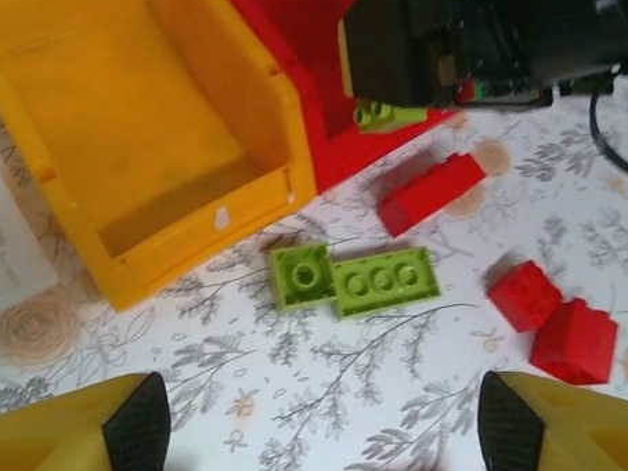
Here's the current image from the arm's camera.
> Camera-wise, pixel (69,410) or pixel (172,216), which is closer?
1. pixel (69,410) 2. pixel (172,216)
1. pixel (69,410)
> the depth at pixel (291,376)?
1. 293 millimetres 2. 599 millimetres 3. 144 millimetres 4. 1223 millimetres
1. 293 millimetres
> What's the z-distance of pixel (257,98) from the camera?
1. 278 millimetres 2. 165 millimetres
1. 278 millimetres
> Camera-to-pixel (86,468) range?
1. 38 millimetres 2. 114 millimetres 3. 22 millimetres 4. 66 millimetres
4. 66 millimetres
> Say how far pixel (86,468) is from pixel (504,214).
1. 92 millimetres 2. 338 millimetres 3. 648 millimetres 4. 176 millimetres
2. 338 millimetres
> What's the depth to pixel (504,214)?
1. 564 millimetres 2. 363 millimetres
2. 363 millimetres
> Need depth of pixel (430,446) from the camera.
1. 302 millimetres 2. 1015 millimetres 3. 554 millimetres 4. 165 millimetres
1. 302 millimetres
> How far from pixel (430,446) is pixel (69,410)?
1. 262 millimetres 2. 545 millimetres
1. 262 millimetres
